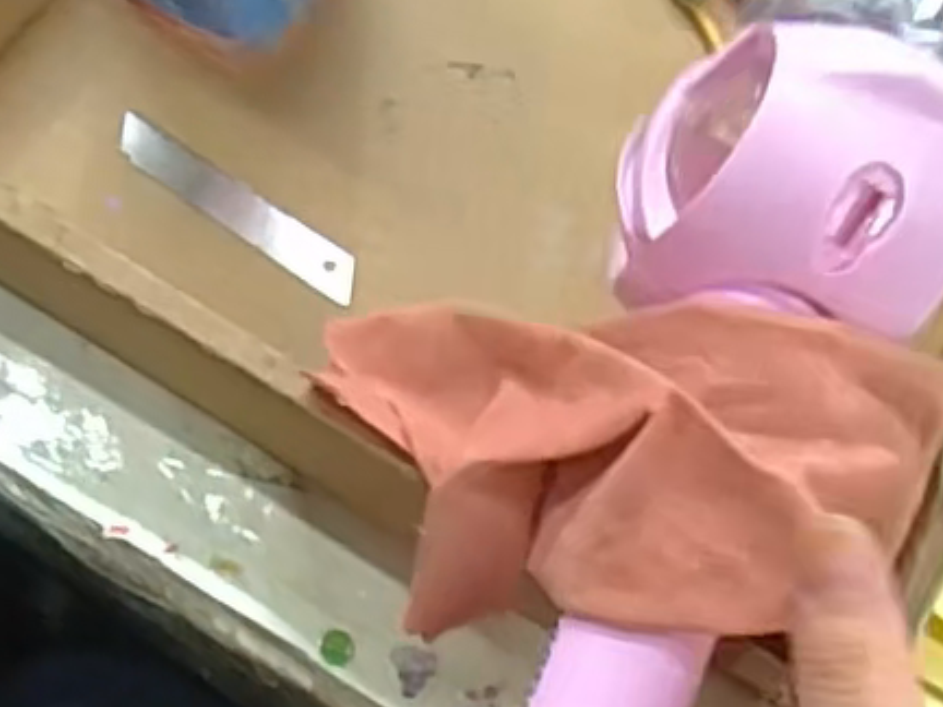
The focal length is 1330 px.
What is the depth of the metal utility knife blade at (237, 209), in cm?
45.4
